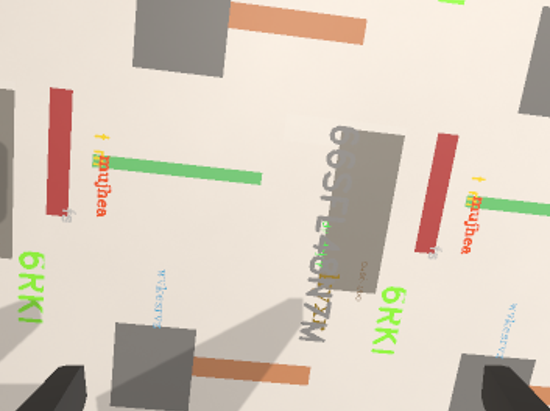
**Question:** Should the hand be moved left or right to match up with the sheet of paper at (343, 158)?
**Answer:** right

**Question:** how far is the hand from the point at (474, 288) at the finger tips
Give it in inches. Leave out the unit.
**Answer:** 4

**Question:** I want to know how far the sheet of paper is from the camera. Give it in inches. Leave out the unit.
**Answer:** 8

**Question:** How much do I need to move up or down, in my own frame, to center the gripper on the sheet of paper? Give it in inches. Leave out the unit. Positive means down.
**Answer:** -1

